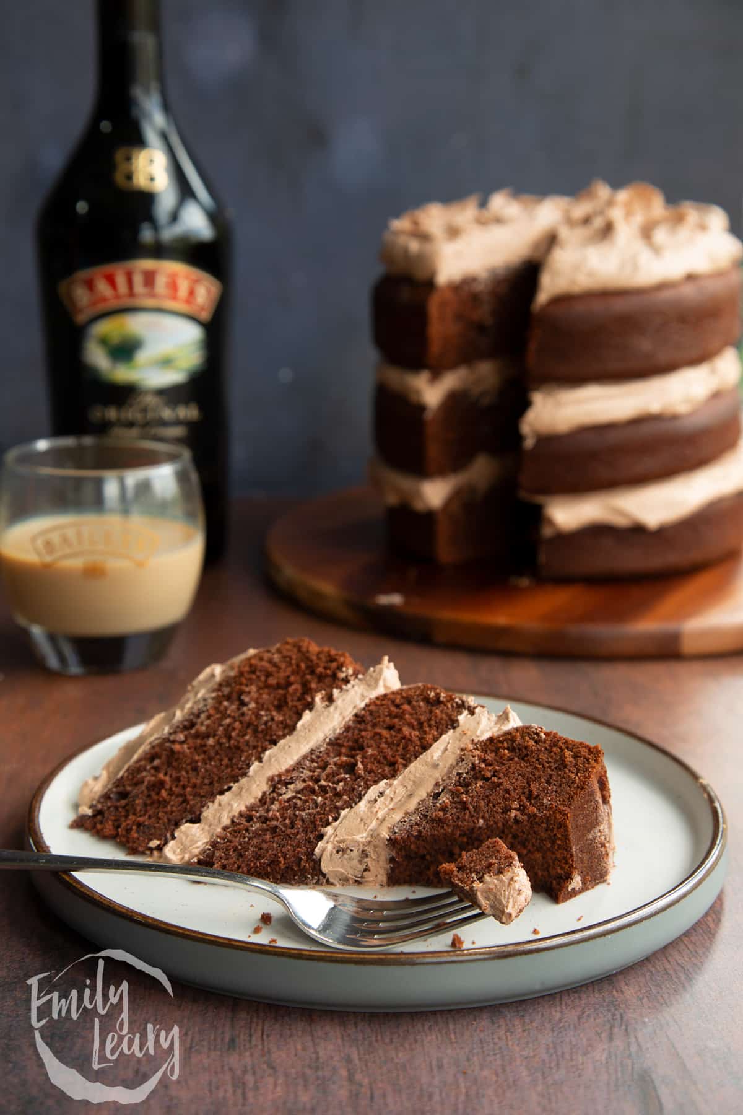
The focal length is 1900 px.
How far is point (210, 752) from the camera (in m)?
0.646
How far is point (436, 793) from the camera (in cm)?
60.4
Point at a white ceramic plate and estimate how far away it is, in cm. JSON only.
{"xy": [429, 966], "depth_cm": 53.3}
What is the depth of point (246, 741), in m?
0.645
